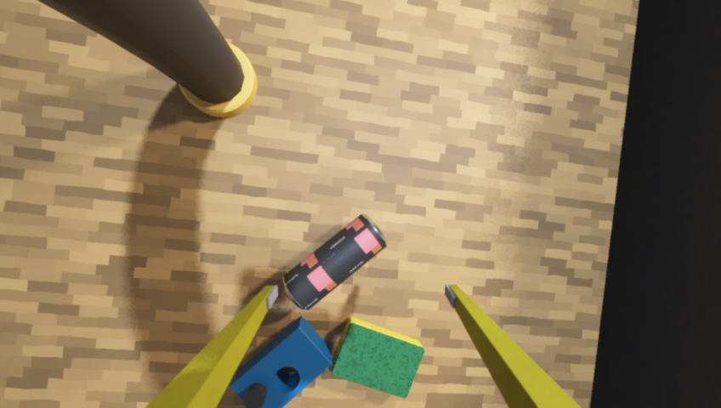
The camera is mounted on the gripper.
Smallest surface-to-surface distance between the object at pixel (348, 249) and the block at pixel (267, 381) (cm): 2 cm
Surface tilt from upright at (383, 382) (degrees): 90°
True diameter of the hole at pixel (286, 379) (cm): 3 cm
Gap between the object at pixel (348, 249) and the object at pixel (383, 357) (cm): 5 cm
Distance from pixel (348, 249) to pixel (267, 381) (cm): 19 cm
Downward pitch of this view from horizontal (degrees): 83°
